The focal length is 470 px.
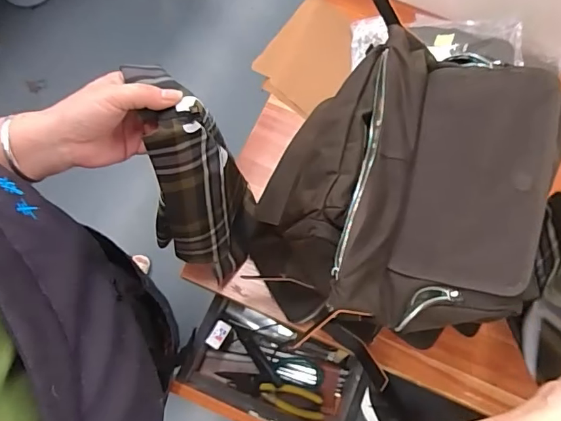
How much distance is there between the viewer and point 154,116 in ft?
1.356

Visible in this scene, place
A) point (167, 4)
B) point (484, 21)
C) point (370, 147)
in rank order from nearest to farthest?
point (370, 147) → point (484, 21) → point (167, 4)

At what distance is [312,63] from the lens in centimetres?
81.2

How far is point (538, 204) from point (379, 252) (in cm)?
15.7

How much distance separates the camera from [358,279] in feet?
1.533

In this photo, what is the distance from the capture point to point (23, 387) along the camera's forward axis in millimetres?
237

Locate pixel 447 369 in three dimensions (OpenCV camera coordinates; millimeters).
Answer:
(228, 216, 633)

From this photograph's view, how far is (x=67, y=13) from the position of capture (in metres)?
2.027

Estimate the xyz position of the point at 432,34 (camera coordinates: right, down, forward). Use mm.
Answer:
(245, -284, 752)

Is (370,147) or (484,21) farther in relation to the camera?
(484,21)

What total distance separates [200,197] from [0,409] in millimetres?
298

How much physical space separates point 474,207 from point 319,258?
0.169 metres

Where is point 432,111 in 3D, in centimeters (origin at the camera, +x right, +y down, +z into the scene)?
(16.0, -10.4, 48.9)

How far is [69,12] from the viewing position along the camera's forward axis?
2025mm

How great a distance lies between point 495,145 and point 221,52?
79.18 inches

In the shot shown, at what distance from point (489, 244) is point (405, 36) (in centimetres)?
24.8

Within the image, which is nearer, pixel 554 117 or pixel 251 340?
pixel 554 117

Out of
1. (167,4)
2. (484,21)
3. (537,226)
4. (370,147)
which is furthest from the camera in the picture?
(167,4)

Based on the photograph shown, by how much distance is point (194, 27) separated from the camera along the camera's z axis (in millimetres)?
2142

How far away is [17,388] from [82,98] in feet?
0.761

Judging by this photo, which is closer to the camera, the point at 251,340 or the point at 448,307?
the point at 448,307

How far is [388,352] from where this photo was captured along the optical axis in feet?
2.077

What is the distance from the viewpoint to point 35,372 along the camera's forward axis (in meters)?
0.234
